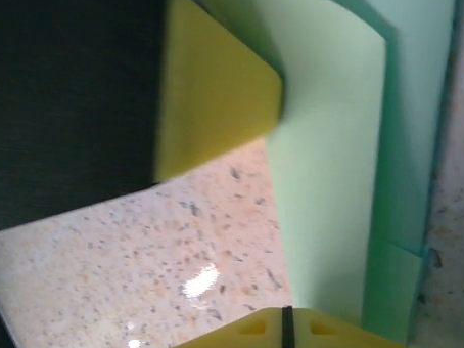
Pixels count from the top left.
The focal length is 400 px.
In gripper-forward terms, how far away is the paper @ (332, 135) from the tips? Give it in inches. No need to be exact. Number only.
1
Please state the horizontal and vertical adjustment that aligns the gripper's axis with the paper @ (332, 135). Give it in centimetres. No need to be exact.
right by 1 / up by 4
